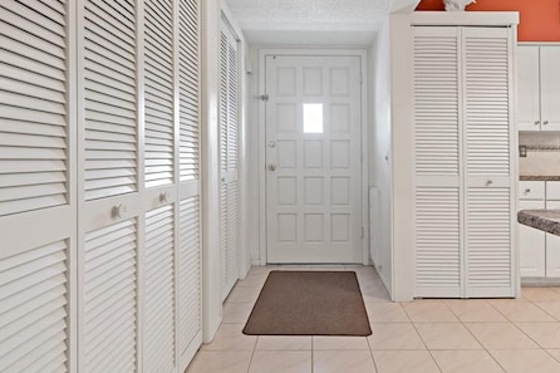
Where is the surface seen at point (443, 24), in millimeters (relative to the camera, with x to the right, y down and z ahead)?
(1253, -1237, 2879)

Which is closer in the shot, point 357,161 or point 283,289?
point 283,289

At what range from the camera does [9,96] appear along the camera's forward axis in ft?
2.86

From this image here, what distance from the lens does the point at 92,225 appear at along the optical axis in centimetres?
120

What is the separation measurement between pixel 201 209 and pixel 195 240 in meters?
0.18

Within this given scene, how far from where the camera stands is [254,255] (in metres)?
4.25

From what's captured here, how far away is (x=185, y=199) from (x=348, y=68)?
103 inches

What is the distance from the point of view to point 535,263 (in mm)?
3121

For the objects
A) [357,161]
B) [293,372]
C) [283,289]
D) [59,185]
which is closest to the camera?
[59,185]

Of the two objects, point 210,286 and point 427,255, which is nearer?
point 210,286

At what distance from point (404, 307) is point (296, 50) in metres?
2.63

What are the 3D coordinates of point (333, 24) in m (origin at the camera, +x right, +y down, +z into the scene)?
(0.47, -1.40, 3.34)

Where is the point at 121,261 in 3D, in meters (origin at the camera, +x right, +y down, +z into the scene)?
(-0.52, 0.24, 1.39)

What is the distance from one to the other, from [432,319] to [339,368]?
2.99 feet

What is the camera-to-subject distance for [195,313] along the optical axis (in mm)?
2300

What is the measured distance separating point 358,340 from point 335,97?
246 centimetres

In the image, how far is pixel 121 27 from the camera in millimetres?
1349

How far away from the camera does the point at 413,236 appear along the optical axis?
119 inches

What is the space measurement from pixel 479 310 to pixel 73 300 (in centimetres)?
263

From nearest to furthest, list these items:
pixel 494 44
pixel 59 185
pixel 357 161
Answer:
1. pixel 59 185
2. pixel 494 44
3. pixel 357 161

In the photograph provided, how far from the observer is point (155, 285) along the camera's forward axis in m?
1.70

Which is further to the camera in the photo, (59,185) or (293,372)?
(293,372)

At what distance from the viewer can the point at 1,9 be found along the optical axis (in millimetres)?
836
